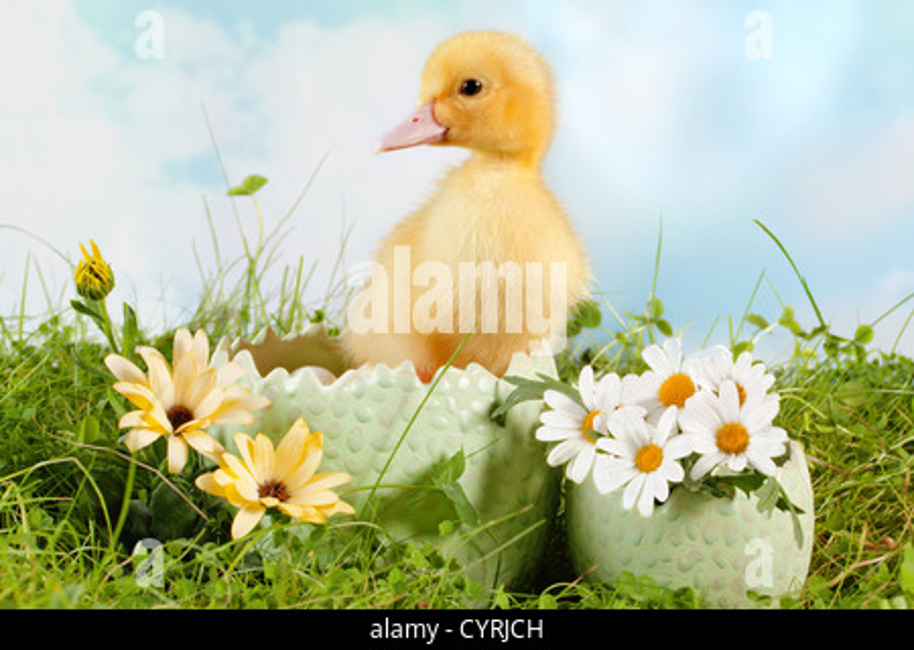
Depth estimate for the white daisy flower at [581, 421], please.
about 49.1 cm

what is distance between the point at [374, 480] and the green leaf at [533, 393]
about 5.7 cm

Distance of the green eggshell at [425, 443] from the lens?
about 49.3 cm

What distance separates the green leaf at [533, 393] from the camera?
about 49.3 cm

